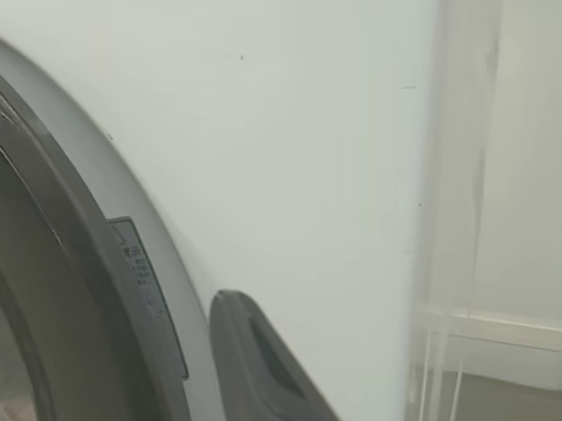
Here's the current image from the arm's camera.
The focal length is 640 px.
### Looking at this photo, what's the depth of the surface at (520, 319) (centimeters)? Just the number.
98.7

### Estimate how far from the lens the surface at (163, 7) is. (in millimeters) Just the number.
251

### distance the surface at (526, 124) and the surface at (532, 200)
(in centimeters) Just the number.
10.2

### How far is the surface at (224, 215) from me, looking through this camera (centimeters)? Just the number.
25.9

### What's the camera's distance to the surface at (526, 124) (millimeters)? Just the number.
975

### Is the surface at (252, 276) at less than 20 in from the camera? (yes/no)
yes

